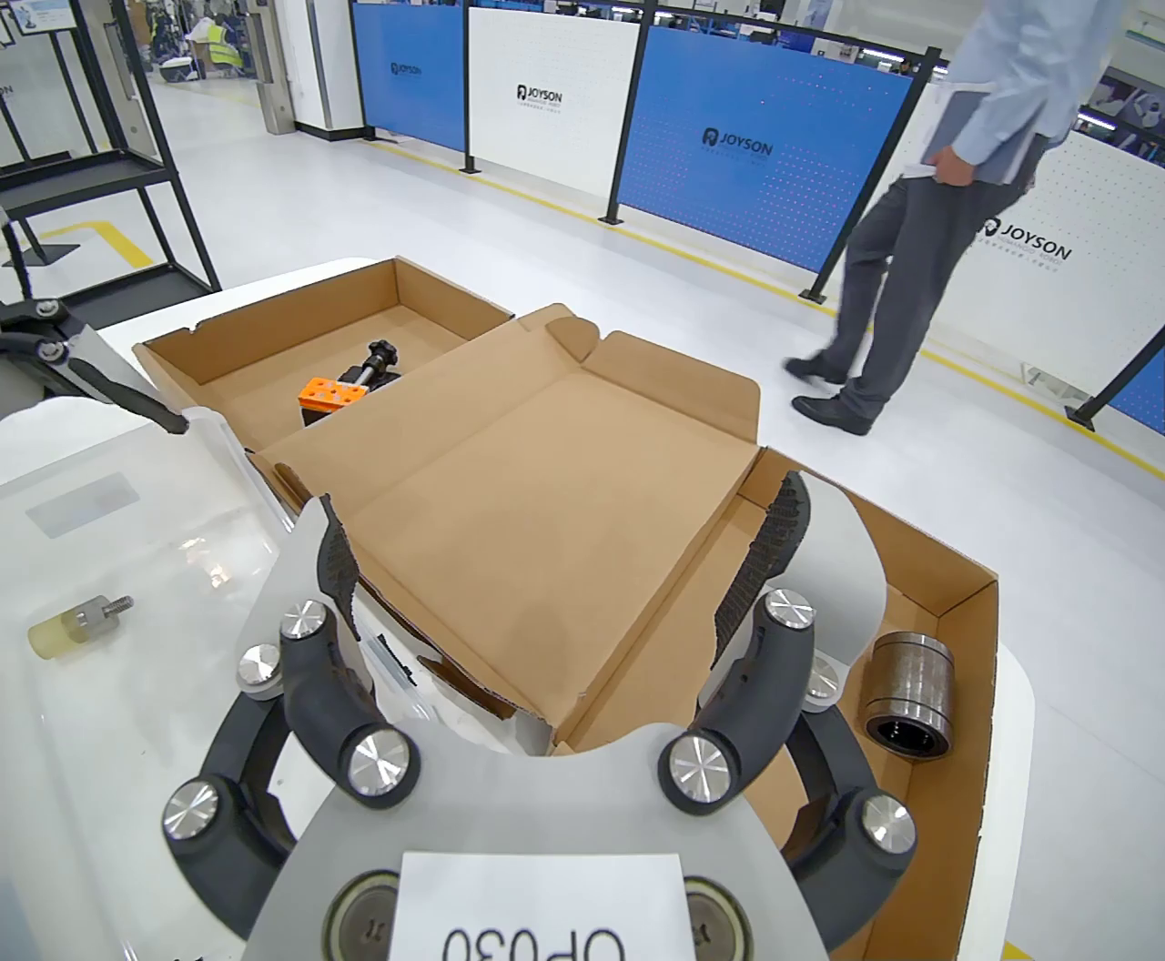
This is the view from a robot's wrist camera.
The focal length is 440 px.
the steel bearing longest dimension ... 8 centimetres
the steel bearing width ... 6 centimetres
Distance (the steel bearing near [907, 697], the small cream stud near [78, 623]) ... 56 centimetres
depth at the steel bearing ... 27 centimetres
